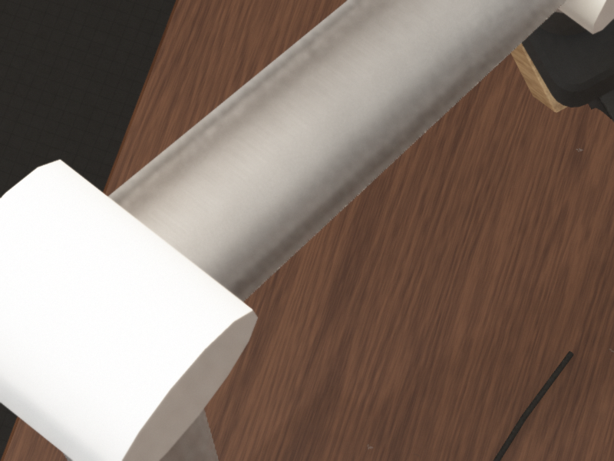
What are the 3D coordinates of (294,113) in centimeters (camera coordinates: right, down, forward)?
(-0.5, -4.3, 96.0)

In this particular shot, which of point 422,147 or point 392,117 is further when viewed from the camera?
point 422,147

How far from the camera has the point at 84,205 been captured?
34.52 inches

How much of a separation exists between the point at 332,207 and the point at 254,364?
64.3 cm

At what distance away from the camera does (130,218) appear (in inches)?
35.00

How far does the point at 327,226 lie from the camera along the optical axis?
1641mm

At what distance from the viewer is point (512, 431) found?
1.598 meters

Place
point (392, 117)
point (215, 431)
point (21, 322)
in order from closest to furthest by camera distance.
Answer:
point (21, 322)
point (392, 117)
point (215, 431)

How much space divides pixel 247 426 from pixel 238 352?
26.93 inches

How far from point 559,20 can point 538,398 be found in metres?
0.393

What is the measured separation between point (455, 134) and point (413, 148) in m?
0.029

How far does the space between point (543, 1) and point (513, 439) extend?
555 mm

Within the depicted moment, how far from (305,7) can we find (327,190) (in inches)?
29.35

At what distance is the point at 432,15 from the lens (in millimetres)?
1028

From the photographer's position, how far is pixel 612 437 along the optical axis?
5.263 ft

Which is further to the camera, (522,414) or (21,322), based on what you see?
(522,414)

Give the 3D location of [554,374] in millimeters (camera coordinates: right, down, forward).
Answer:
(153, 89, 1612)

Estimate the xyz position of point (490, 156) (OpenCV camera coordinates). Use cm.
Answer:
(11.7, -4.7, 166.5)

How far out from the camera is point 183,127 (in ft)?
5.439

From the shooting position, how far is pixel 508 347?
1620 millimetres

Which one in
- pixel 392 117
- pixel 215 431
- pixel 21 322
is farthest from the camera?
pixel 215 431

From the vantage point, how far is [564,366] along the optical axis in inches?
63.59

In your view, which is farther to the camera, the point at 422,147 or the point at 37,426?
the point at 422,147
